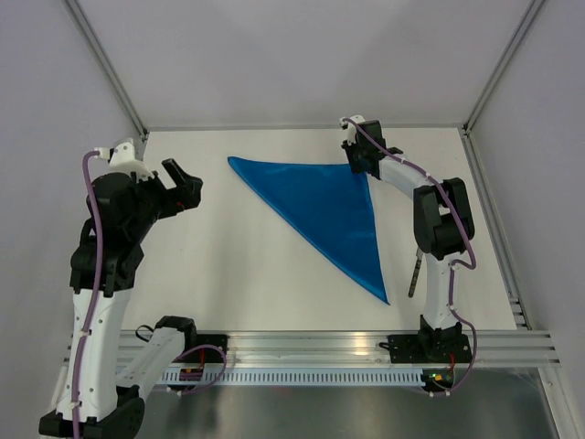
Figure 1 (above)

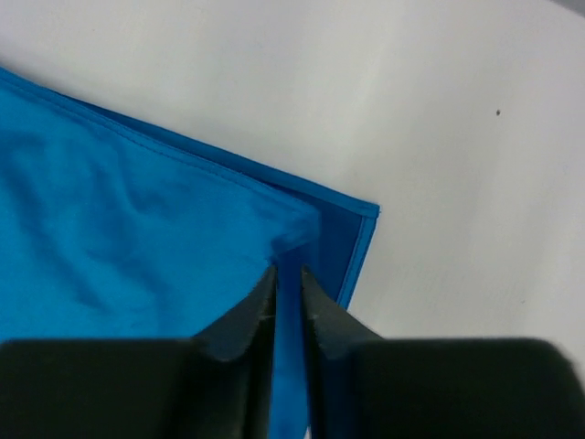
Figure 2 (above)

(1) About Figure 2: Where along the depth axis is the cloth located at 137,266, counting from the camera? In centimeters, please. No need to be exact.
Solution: 20 cm
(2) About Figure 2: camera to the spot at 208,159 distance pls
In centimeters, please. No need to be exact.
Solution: 20 cm
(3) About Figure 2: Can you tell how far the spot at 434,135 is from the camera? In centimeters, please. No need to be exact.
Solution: 22 cm
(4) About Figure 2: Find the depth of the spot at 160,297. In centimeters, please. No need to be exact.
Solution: 20 cm
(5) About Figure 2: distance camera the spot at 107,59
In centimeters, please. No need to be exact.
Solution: 20 cm
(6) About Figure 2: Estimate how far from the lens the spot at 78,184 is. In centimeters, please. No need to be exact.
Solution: 20 cm
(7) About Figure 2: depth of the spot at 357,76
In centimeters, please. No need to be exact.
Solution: 22 cm
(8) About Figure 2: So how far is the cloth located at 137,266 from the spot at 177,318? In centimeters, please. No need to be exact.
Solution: 4 cm
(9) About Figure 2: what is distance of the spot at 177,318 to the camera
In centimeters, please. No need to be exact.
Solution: 21 cm
